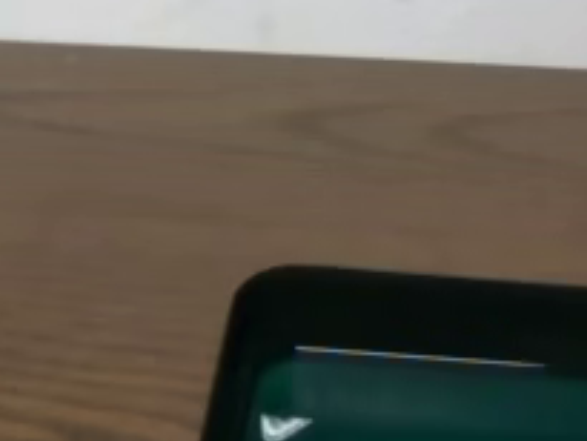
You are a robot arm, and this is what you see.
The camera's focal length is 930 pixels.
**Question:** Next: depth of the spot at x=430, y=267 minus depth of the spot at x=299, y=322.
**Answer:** approx. 67 mm

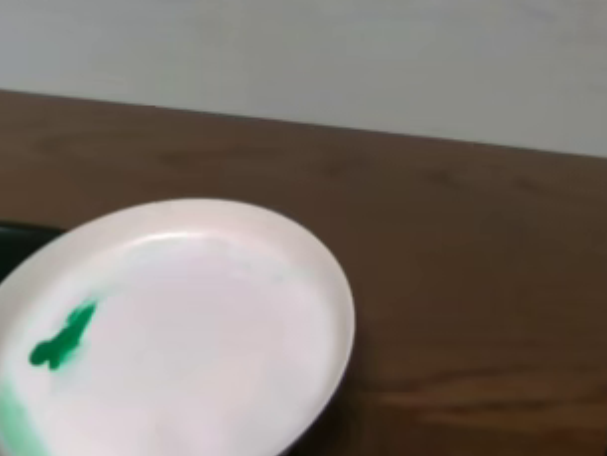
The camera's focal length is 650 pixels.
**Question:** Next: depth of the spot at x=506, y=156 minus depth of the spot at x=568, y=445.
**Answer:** approx. 267 mm

